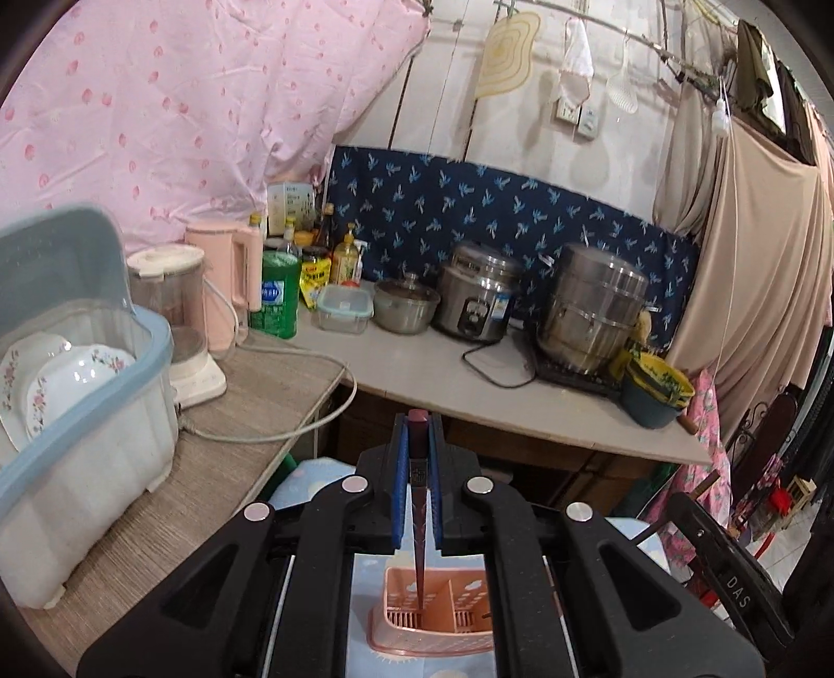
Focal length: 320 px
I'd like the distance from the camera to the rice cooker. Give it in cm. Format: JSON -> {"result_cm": 84.8}
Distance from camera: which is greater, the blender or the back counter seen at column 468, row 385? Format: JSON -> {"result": "back counter"}
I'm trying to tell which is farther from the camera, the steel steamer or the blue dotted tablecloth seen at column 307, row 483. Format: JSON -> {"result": "steel steamer"}
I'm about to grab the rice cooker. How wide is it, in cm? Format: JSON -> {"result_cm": 22.9}
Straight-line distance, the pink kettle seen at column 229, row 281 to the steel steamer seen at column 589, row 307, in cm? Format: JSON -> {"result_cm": 80.8}
